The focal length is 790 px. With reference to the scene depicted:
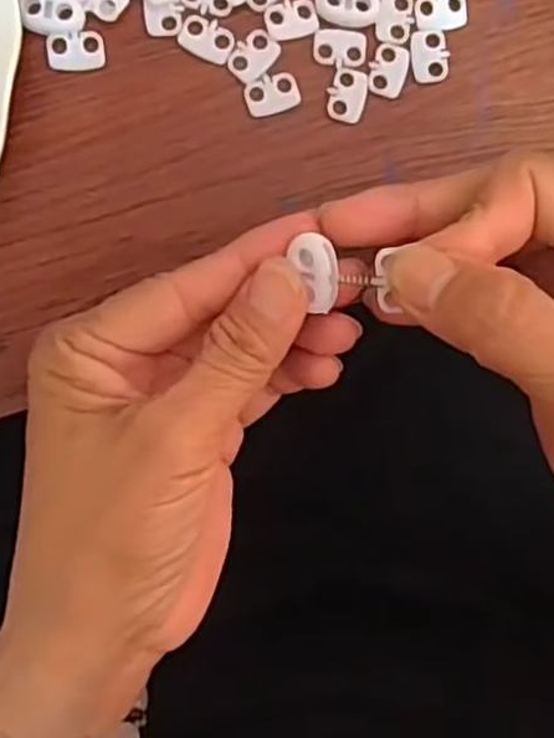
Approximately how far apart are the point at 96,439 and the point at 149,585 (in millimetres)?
39

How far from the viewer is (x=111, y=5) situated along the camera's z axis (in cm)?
25.6

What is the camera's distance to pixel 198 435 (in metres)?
0.206

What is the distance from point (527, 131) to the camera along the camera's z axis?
0.910 ft

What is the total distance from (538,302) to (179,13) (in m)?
0.164

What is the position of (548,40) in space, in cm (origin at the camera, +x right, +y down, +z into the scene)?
(10.0, -12.1, 27.5)

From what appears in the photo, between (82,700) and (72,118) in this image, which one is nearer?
(82,700)

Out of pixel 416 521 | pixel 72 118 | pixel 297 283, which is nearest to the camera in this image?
pixel 297 283

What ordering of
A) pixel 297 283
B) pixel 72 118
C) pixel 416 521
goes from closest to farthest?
pixel 297 283
pixel 72 118
pixel 416 521

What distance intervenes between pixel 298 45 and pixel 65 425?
0.152 m

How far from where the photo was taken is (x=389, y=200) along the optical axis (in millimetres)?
216

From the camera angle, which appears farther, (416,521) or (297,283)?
(416,521)

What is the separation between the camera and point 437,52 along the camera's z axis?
0.269 m

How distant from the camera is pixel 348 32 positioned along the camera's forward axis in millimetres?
266

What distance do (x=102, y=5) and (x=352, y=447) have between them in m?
0.261

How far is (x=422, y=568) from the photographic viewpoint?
41.9cm

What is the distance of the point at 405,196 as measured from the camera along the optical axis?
0.709ft

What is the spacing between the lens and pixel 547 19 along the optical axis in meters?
0.275

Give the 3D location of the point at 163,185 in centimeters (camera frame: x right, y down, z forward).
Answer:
(-3.9, -6.3, 26.7)

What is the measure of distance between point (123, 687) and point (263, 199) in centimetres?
15.6

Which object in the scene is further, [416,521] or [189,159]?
[416,521]

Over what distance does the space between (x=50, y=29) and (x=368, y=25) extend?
109mm

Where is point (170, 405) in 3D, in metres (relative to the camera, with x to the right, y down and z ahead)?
(-0.027, 0.009, 0.204)
